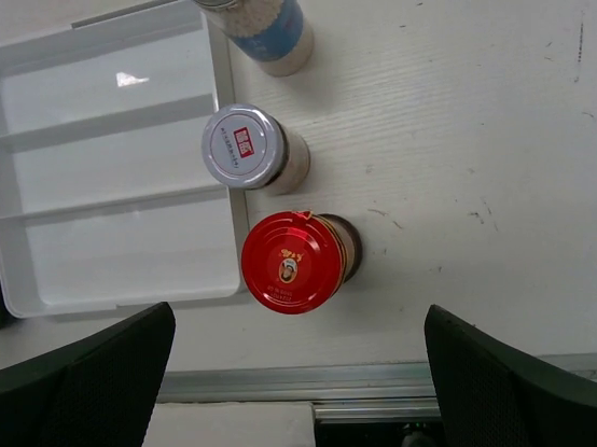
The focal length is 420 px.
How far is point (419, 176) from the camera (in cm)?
37.4
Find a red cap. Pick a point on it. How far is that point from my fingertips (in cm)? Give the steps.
Where the fingertips would meet: pixel (298, 312), depth ≈ 14.9 cm
Red cap: pixel (292, 255), depth ≈ 26.4 cm
Ahead = object depth − fingertip depth = 26.4 − 14.9 = 11.5 cm
Right of the fingertips ≈ -0.8 cm
Down from the fingertips ≈ -2.2 cm
Distance = √(ahead² + right² + down²) = √(11.5² + (-0.8)² + (-2.2)²) = 11.7 cm
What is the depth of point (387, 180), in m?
0.381
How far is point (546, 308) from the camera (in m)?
0.363
